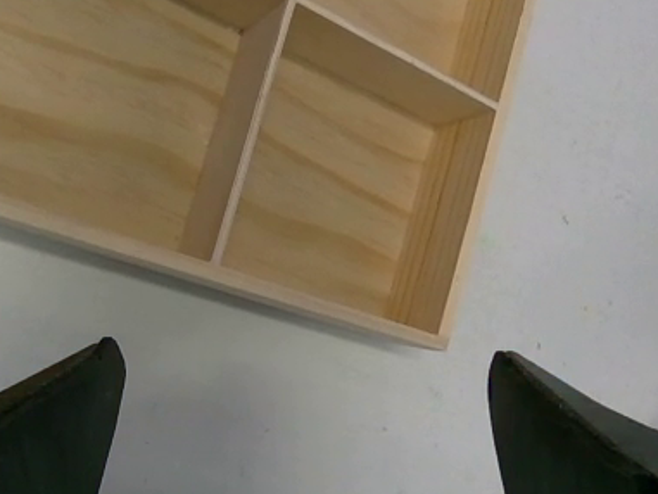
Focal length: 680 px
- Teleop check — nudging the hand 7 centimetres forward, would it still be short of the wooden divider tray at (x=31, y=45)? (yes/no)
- Yes
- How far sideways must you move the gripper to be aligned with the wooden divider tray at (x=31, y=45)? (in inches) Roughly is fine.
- Left 4 inches
